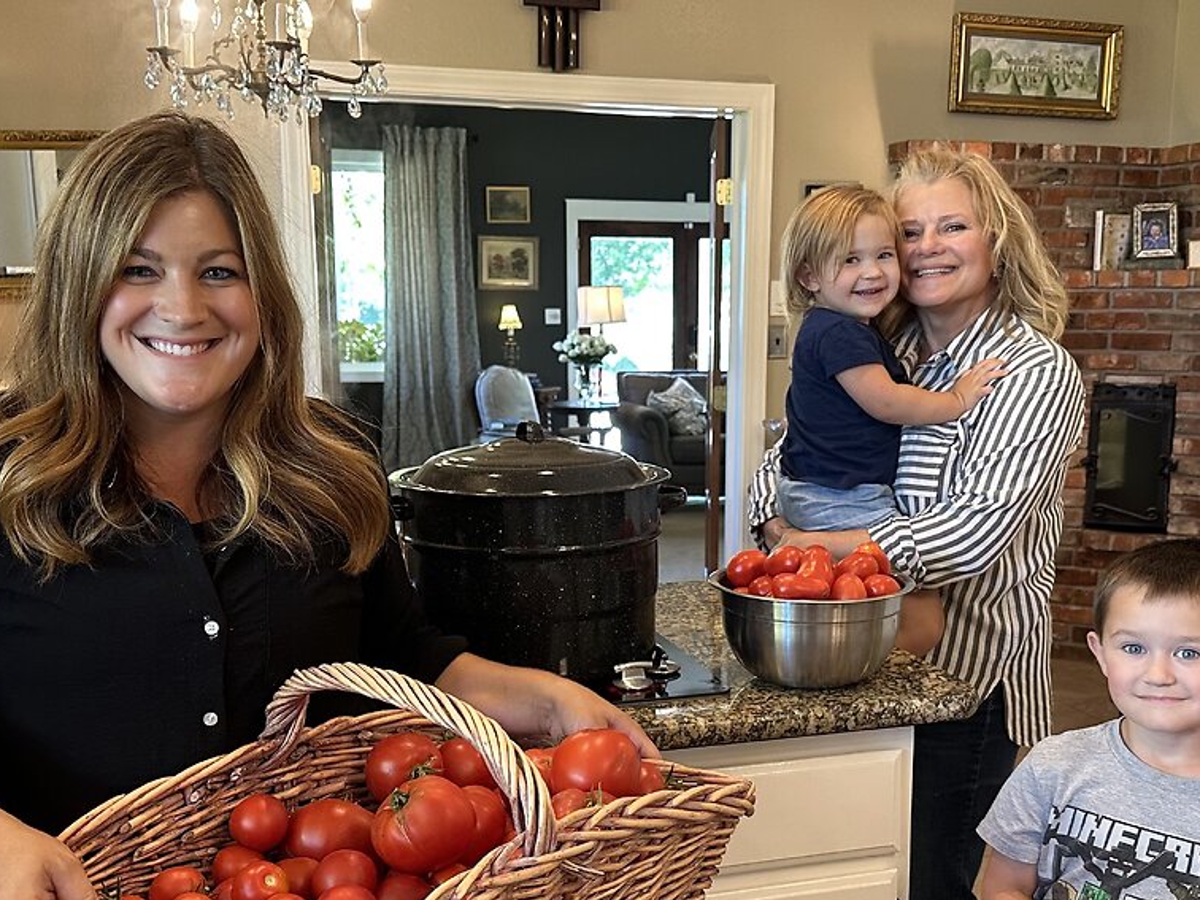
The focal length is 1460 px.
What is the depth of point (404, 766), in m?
1.37
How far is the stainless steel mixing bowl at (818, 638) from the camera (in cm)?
189.4
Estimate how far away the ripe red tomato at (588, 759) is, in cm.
127.1
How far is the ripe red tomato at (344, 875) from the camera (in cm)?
120.9
